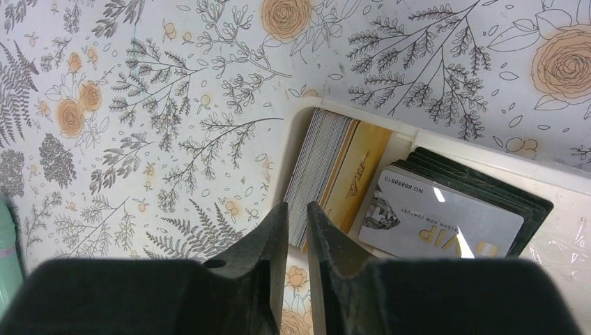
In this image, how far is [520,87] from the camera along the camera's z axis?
0.179m

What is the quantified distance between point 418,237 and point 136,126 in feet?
0.872

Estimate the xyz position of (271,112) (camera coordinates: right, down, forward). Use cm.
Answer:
(-2.1, -4.6, 23.8)

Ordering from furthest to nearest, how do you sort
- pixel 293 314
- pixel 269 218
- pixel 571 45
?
pixel 293 314 > pixel 571 45 > pixel 269 218

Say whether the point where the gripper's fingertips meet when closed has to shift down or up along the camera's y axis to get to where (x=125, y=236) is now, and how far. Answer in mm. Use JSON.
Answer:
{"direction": "down", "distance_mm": 52}

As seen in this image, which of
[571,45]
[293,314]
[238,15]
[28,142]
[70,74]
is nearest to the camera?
[571,45]

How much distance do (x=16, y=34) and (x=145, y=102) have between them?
0.191 meters

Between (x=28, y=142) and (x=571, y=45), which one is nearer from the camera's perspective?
(x=571, y=45)

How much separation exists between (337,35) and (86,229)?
0.339 m

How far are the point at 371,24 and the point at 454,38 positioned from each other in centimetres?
5.2

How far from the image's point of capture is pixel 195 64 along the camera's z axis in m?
0.254

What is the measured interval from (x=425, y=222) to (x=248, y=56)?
0.178m

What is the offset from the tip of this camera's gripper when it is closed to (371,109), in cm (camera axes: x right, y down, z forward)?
(5.2, -6.1, 6.1)

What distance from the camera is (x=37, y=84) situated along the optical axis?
0.329 metres

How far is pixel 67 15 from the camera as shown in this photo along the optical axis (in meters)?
0.296

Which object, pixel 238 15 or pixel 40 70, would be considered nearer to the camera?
pixel 238 15

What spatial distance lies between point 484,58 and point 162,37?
250 millimetres

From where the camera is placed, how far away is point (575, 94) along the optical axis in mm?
170

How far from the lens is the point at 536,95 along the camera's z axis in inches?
6.95

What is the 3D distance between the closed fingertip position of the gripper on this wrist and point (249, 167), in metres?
0.113

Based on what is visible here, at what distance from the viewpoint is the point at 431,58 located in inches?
7.58

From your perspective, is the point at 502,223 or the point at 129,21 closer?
the point at 502,223

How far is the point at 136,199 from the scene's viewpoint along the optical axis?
0.305 metres

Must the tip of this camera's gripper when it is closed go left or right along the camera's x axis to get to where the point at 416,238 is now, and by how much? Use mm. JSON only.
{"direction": "right", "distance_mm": 79}

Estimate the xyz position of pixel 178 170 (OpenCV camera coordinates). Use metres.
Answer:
(-0.112, 0.000, 0.280)

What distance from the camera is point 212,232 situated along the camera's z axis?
278 millimetres

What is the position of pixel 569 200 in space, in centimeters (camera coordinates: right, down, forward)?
(16.1, 1.8, 17.7)
